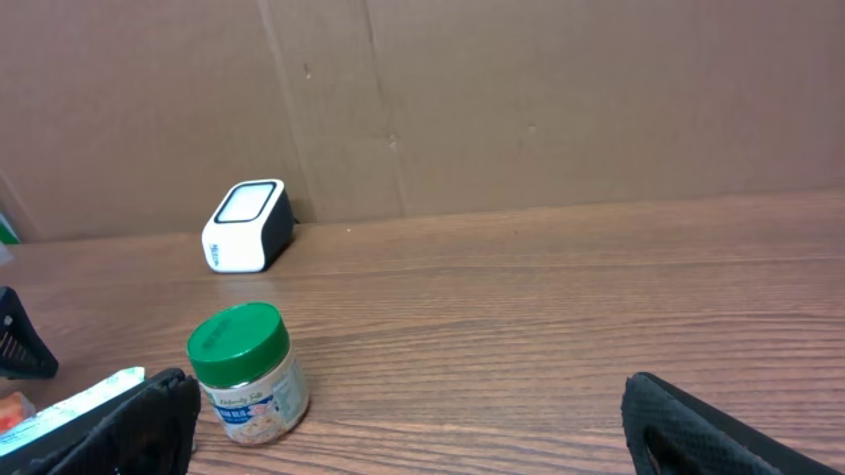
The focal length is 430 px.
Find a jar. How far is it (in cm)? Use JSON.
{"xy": [242, 355], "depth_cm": 27.9}
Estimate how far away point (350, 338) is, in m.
0.410
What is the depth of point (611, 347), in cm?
34.7
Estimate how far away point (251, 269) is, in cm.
56.2
